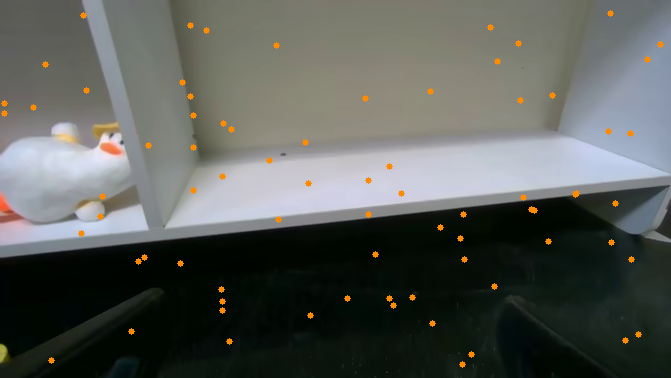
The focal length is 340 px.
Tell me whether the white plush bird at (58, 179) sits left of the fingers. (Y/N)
Y
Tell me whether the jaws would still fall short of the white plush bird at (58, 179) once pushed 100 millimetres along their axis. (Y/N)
Y
